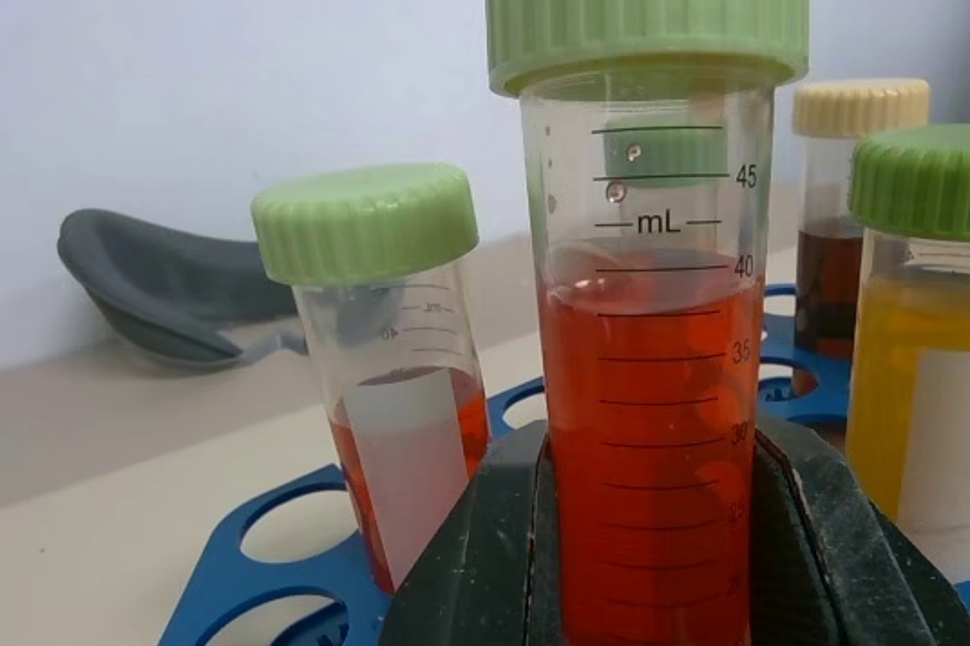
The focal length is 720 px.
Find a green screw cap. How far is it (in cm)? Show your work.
Position in the image: (368, 225)
Edges: (259, 241), (472, 210)
Apparent size = sqrt((472 - 259)**2 + (241 - 210)**2) = 215 px
Actual size ~ 3.4 cm
Distance from the camera = focal length * actual size / apparent size = 720 * 3.4 / 215 = 11.4 cm
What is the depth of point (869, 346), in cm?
12.5
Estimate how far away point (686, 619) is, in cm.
8.3
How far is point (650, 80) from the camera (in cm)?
6.8
